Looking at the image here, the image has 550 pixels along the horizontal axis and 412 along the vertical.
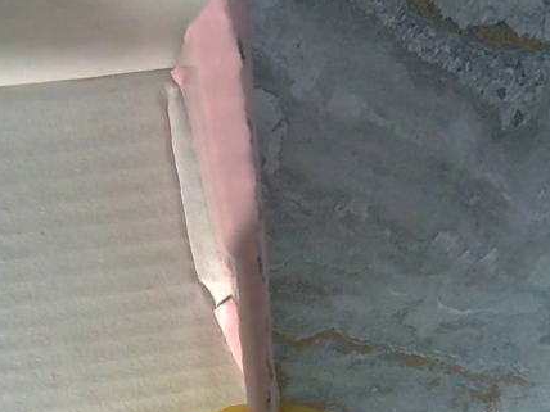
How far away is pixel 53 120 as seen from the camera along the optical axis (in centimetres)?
9.6

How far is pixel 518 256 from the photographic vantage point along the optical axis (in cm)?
11.4

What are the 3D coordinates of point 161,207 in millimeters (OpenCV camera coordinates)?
(-22, 0, 99)

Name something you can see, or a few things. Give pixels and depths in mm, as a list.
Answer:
- ribbed white panel [18, 268]: 97 mm

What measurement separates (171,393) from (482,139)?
86mm

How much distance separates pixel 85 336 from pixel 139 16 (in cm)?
6.3

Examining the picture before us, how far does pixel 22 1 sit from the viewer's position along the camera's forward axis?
0.281 ft

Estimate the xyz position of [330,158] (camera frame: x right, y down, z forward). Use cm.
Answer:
(1.2, -1.0, 10.5)

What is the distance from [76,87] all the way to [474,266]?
0.092m

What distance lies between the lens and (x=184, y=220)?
9.9 centimetres

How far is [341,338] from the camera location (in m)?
0.109

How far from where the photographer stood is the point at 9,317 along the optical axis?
3.84 inches

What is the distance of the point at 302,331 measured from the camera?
108 millimetres

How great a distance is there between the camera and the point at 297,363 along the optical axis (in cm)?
10.8

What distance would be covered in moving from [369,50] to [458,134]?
26 mm
